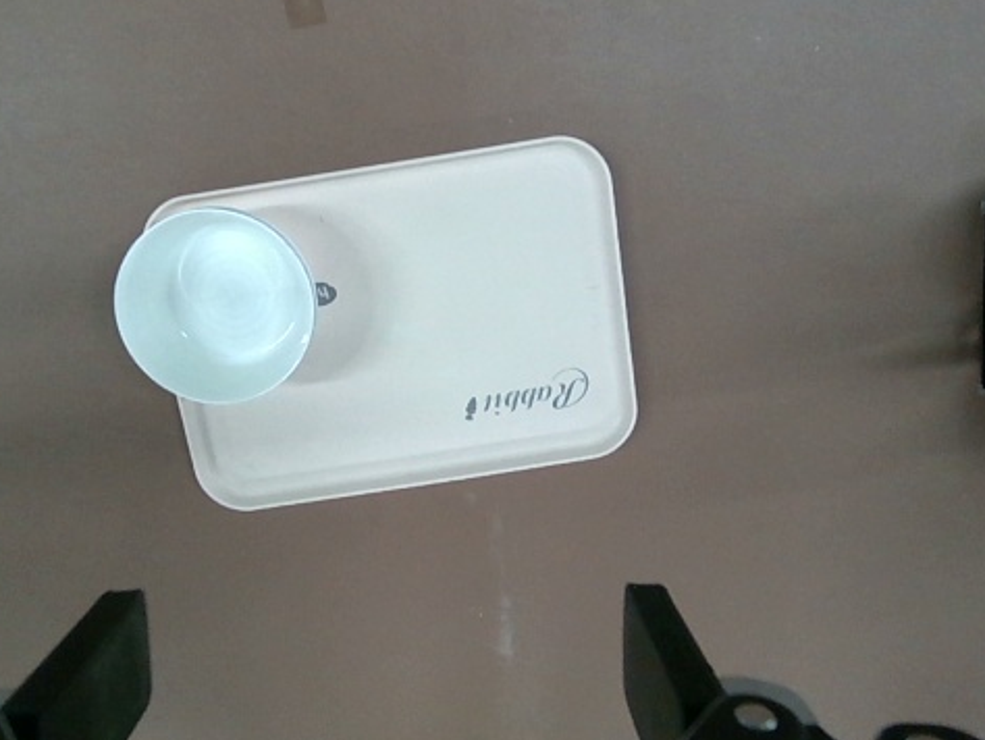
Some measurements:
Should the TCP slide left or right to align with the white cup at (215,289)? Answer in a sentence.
In the photo, the white cup at (215,289) is found to the left of the gripper.

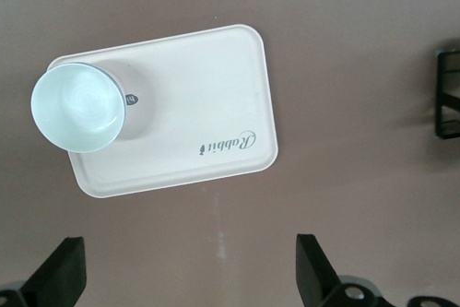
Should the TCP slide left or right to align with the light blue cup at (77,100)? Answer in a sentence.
In the photo, the light blue cup at (77,100) is found to the left of the gripper.

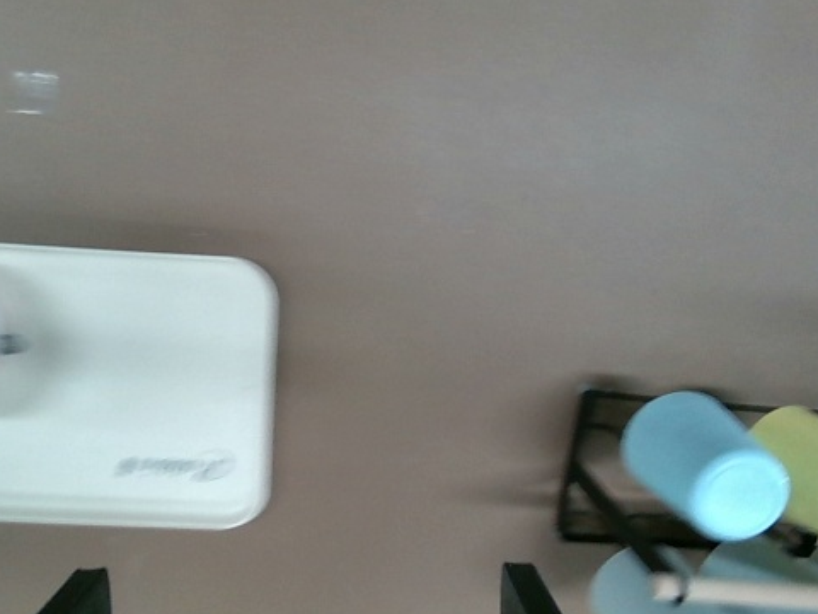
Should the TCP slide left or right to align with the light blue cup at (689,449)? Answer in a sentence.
In the photo, the light blue cup at (689,449) is found to the right of the gripper.

